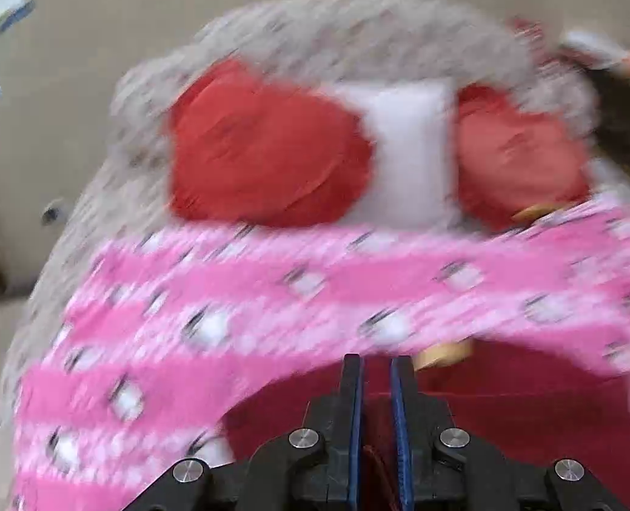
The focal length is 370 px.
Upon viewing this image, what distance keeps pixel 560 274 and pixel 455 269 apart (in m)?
0.151

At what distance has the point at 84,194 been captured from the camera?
80.7 cm

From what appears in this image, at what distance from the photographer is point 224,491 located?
6.5cm

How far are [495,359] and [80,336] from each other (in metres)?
0.495

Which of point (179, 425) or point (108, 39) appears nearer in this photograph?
point (179, 425)

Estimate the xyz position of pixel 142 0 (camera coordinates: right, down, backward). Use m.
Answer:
(-0.533, -0.736, -0.812)

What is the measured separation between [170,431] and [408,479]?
0.303m

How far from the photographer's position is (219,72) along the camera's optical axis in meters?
0.731

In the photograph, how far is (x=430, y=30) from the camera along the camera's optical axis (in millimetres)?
749

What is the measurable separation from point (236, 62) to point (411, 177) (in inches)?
18.07

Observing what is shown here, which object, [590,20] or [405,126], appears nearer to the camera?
[405,126]

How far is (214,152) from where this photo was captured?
26.55 inches

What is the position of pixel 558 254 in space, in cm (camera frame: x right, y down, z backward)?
(33.6, -0.6, -44.0)

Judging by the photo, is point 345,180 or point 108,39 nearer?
point 345,180

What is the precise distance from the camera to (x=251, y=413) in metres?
0.298

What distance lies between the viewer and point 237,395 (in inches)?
12.52

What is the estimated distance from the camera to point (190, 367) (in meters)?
0.334
